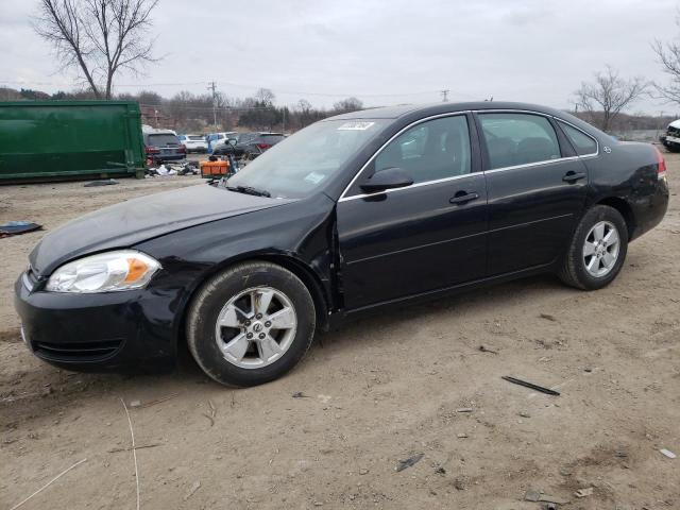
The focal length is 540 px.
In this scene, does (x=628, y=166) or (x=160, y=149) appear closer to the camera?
(x=628, y=166)

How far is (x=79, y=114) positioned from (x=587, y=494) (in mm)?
16468

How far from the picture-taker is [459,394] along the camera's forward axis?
9.74 feet

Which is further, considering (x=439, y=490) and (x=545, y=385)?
(x=545, y=385)

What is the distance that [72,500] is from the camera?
88.7 inches

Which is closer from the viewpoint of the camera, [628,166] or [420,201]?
[420,201]

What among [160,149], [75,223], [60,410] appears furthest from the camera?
[160,149]

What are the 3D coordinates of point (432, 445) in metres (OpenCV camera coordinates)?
(0.43, 0.89, 2.53)

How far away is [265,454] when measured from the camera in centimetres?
252

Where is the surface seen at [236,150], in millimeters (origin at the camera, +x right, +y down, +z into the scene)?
(-3852, -3892, 20156)

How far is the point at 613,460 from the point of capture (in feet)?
7.81

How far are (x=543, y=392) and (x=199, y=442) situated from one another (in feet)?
6.00

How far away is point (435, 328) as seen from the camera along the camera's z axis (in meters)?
3.88

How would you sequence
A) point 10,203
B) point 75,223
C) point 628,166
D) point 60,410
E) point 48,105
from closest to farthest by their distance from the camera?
point 60,410
point 75,223
point 628,166
point 10,203
point 48,105

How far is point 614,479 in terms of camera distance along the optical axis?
226 cm

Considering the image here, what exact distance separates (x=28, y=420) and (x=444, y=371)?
7.60ft

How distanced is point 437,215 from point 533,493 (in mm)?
1838

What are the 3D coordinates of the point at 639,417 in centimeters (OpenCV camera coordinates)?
(149, 81, 271)

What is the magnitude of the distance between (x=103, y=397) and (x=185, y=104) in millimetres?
72539

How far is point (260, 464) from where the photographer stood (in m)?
2.44

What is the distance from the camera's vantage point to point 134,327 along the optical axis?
2.79m

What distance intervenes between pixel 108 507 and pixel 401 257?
6.84 ft

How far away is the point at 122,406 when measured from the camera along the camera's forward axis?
118 inches
